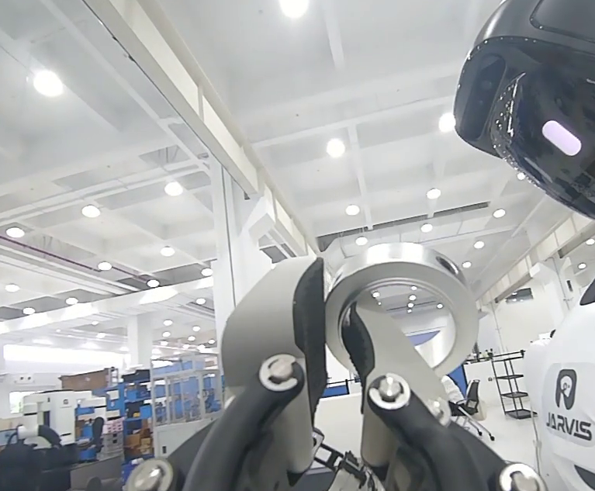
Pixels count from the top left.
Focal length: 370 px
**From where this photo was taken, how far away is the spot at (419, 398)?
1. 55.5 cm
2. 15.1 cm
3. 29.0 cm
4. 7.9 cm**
4. 7.9 cm

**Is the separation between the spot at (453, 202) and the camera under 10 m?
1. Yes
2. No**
1. Yes

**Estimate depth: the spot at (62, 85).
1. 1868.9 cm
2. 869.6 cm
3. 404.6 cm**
3. 404.6 cm

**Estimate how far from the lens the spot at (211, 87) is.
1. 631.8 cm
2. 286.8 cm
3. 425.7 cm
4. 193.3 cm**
3. 425.7 cm

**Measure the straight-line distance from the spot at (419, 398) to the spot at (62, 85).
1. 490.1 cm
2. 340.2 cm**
1. 490.1 cm

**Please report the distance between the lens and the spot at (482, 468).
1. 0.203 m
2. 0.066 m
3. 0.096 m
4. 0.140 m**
2. 0.066 m

